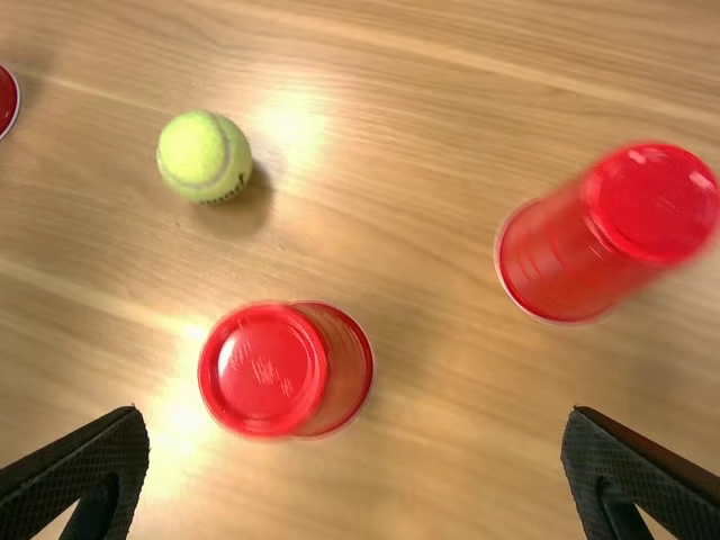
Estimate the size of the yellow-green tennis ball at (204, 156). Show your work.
True span: about 6.2 cm
Endpoints: (158, 156), (251, 156)
Span in pixels = 251 - 158 = 93 px
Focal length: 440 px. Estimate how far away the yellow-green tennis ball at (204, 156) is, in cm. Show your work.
Depth = focal length * true span / span in pixels = 440 * 6.2 / 93 = 29.3 cm
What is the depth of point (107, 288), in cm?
33.7
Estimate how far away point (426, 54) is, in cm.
35.6
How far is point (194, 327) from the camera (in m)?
0.325
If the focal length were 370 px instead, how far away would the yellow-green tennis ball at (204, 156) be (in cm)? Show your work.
Depth = focal length * true span / span in pixels = 370 * 6.2 / 93 = 24.7 cm
